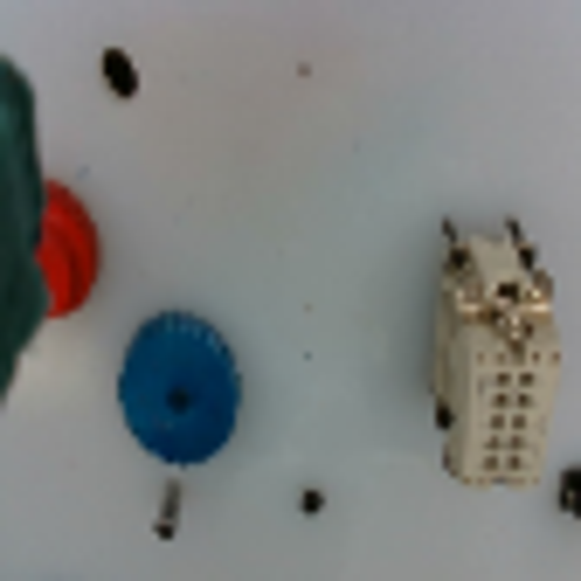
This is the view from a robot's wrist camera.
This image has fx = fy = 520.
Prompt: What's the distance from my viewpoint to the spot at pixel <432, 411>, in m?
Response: Somewhere near 0.329 metres.

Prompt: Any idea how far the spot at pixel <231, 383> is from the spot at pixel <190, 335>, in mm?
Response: About 40 millimetres apart.

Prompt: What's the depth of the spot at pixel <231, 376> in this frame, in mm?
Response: 318 millimetres, roughly.

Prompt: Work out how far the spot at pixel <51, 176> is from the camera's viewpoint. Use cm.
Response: It's about 30.8 centimetres away.

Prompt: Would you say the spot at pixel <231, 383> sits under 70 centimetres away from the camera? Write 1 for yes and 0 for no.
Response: 1

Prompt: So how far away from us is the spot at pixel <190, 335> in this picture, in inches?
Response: Looks like 12.2 inches.

